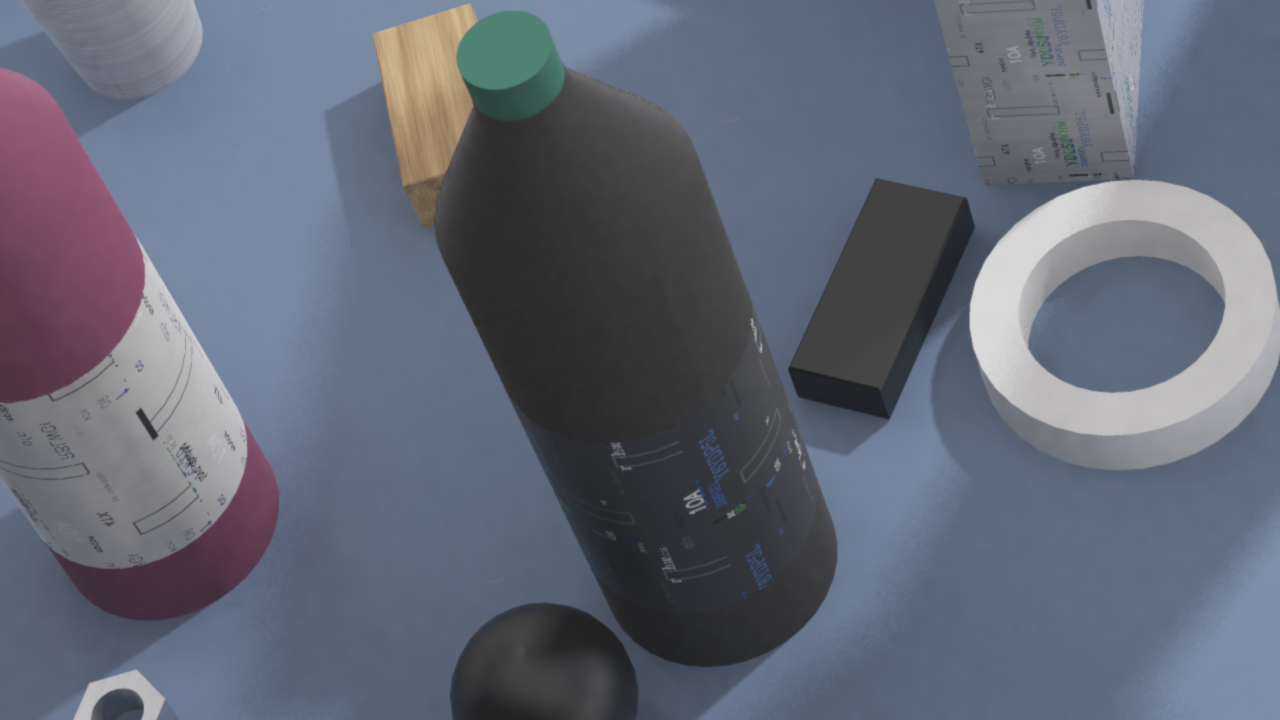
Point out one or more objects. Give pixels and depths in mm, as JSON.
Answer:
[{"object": "bottle", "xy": [631, 352], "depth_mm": 1226}]

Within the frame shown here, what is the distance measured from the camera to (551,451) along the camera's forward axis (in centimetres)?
129.0

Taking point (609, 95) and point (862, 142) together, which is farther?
point (862, 142)

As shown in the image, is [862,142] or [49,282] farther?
[862,142]

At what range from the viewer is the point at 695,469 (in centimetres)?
128.7

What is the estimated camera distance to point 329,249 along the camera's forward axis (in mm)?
1537

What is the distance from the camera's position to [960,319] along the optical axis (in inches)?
57.07

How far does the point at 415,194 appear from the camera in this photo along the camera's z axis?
1.514m

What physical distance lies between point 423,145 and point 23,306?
264 mm

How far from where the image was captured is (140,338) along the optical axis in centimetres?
134.7

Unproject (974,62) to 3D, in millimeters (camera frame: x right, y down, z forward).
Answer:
(123, -109, 1415)

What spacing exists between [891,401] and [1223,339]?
0.126 m

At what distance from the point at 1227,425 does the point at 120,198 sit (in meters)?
0.473

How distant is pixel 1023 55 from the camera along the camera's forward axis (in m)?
1.408

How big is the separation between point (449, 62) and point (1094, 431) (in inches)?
12.62

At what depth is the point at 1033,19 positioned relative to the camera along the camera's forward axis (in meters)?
1.389

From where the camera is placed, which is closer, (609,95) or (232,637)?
(609,95)

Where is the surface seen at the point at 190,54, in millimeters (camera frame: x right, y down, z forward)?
(-187, -127, 1604)
